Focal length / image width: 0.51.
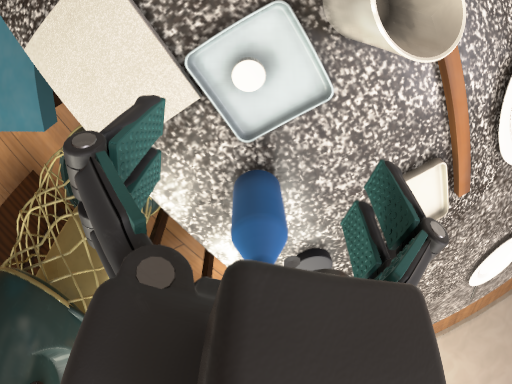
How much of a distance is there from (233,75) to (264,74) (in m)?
0.033

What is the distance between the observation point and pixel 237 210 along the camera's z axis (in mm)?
305

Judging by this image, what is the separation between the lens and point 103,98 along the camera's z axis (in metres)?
0.271

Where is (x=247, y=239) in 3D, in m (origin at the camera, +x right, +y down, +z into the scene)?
(-0.009, 0.051, 0.273)

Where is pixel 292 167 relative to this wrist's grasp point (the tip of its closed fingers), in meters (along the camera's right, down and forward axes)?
(0.046, -0.021, 0.224)

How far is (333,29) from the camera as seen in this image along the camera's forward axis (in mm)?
246

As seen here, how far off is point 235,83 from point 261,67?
3.3 cm

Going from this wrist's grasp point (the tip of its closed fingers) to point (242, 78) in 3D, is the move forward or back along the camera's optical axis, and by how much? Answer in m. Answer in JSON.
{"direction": "forward", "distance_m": 0.122}

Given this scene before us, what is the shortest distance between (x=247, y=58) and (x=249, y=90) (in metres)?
0.036

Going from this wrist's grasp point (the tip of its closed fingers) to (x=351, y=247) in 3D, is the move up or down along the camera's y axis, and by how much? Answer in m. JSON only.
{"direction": "down", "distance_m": 0.044}

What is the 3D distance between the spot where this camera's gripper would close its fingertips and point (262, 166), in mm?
223

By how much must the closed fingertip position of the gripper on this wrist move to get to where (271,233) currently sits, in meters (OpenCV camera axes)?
(0.011, 0.057, 0.139)

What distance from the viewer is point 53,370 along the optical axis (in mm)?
404

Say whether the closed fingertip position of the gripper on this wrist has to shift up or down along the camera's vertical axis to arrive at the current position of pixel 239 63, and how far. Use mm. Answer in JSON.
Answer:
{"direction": "up", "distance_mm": 121}

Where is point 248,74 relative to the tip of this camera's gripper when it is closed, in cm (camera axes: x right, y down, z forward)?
(-1.3, -11.1, 12.0)

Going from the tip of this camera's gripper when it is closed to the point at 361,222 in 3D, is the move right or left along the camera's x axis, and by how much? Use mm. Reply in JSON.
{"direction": "right", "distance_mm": 52}

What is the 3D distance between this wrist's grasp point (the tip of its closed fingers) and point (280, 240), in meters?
0.161

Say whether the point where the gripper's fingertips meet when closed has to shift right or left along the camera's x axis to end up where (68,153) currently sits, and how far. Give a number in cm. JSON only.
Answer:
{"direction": "left", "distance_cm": 6.5}

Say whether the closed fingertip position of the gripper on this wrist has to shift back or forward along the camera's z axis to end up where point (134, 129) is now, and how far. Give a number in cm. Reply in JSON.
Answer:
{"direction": "back", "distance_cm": 4.6}

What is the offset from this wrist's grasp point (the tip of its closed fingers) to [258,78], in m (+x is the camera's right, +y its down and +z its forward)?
(-0.003, -0.108, 0.123)
